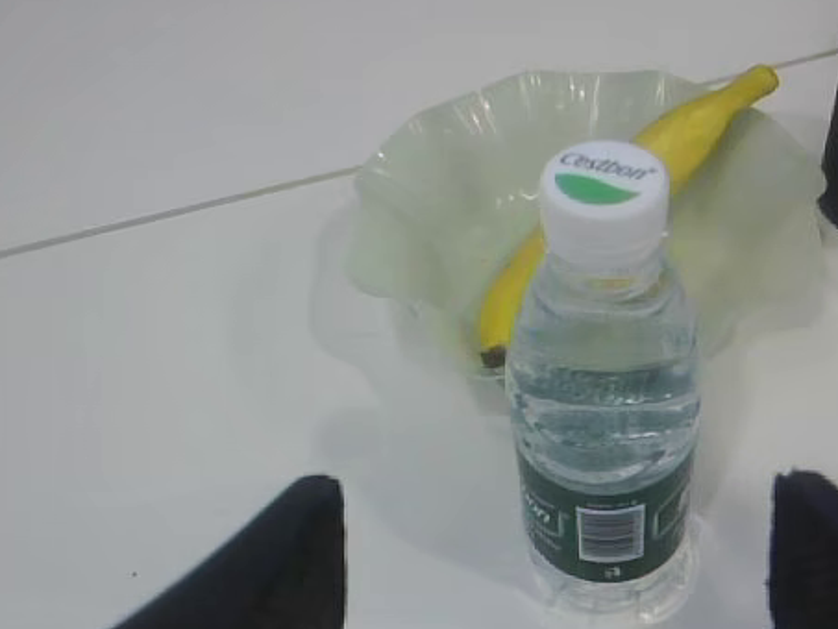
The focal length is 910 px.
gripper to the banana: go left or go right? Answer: To center on the banana, the arm must translate right.
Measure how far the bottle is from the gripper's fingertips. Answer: Right now, the bottle is 130 millimeters from the gripper tips.
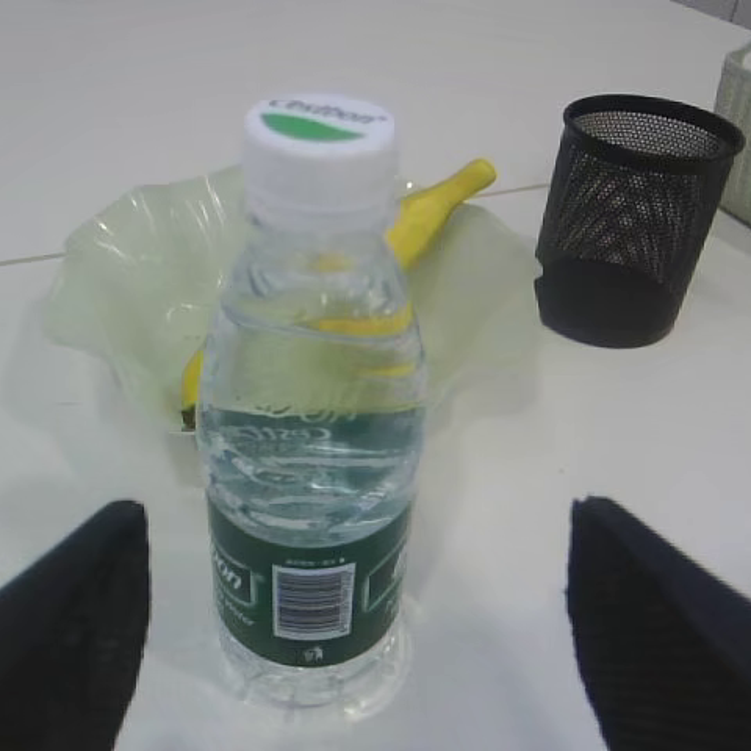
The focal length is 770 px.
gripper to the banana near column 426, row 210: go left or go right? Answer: To center on the banana near column 426, row 210, the arm must translate right.
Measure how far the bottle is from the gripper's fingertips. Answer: Right now, the bottle is 56 millimeters from the gripper tips.
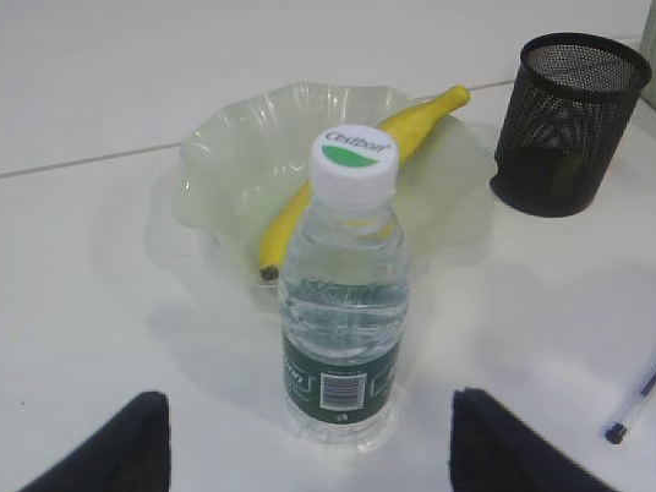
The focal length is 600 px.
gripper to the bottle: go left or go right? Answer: To center on the bottle, the arm must translate right.
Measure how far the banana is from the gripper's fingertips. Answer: Right now, the banana is 348 millimeters from the gripper tips.
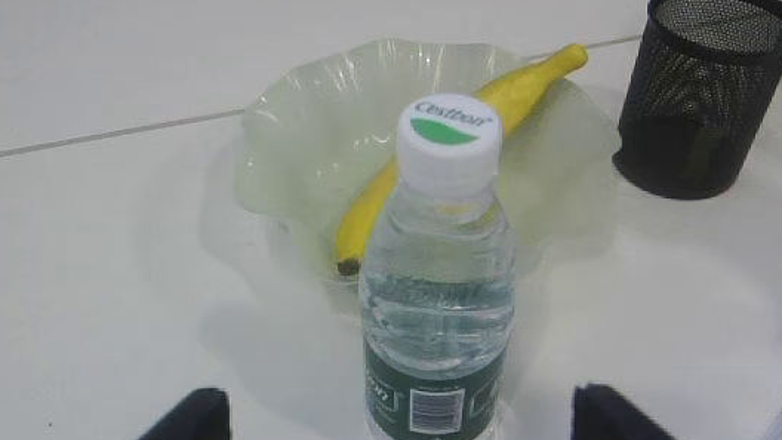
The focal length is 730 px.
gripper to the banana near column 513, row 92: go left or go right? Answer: To center on the banana near column 513, row 92, the arm must translate right.
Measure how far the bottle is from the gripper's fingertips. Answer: Right now, the bottle is 126 millimeters from the gripper tips.
